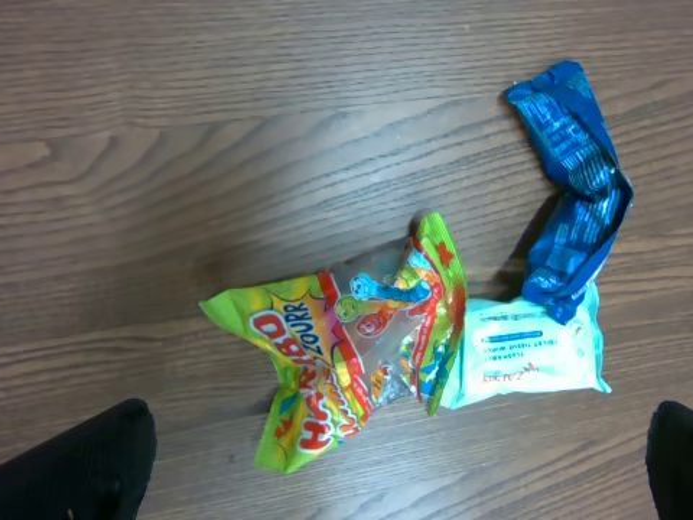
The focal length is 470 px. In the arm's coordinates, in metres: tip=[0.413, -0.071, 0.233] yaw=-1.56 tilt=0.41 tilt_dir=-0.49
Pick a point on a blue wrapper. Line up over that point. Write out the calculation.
Blue wrapper: pixel (555, 101)
Where the gripper would land: (328, 282)
Error right in the picture ≈ 0.153 m
Error up in the picture ≈ 0.119 m
Picture right, in the arm's axes = (cos(yaw), sin(yaw)) = (cos(-1.56), sin(-1.56)) = (0.011, -1.000)
Picture up, in the arm's axes = (-sin(yaw), cos(yaw)) = (1.000, 0.011)
Move = error right · picture right + error up · picture up = 0.153 · (0.011, -1.000) + 0.119 · (1.000, 0.011) = (0.121, -0.152) m
Target = tip + move = (0.413, -0.071) + (0.121, -0.152) = (0.534, -0.223) m
Length of the move = √(0.121² + (-0.152)²) = 0.194 m
Lined up before moving (within 0.02 m)? 0.194 ≥ 0.02, so no
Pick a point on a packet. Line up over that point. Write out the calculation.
Packet: pixel (526, 354)
Where the gripper would land: (328, 282)
Error right in the picture ≈ 0.139 m
Error up in the picture ≈ -0.056 m
Picture right, in the arm's axes = (cos(yaw), sin(yaw)) = (cos(-1.56), sin(-1.56)) = (0.011, -1.000)
Picture up, in the arm's axes = (-sin(yaw), cos(yaw)) = (1.000, 0.011)
Move = error right · picture right + error up · picture up = 0.139 · (0.011, -1.000) + (-0.056) · (1.000, 0.011) = (-0.054, -0.140) m
Target = tip + move = (0.413, -0.071) + (-0.054, -0.140) = (0.359, -0.211) m
Length of the move = √((-0.054)² + (-0.140)²) = 0.150 m
Lined up before moving (within 0.02 m)? 0.150 ≥ 0.02, so no
